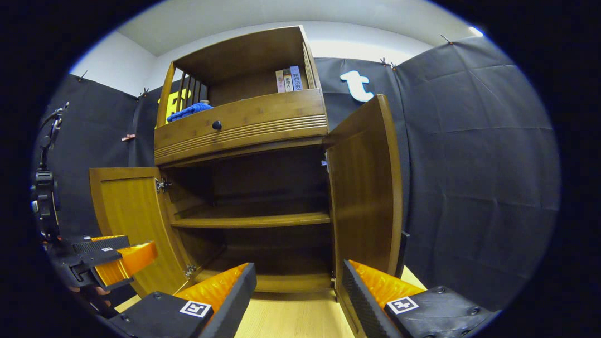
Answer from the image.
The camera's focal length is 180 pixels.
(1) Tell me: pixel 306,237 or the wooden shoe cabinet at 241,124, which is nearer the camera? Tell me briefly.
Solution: The wooden shoe cabinet at 241,124, it seems.
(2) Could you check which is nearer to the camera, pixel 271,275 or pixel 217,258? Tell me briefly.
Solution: Pretty sure it's pixel 271,275.
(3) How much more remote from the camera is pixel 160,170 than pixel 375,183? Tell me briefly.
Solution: 11 inches behind.
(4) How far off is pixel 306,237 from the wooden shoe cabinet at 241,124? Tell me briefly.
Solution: Approximately 27 inches.
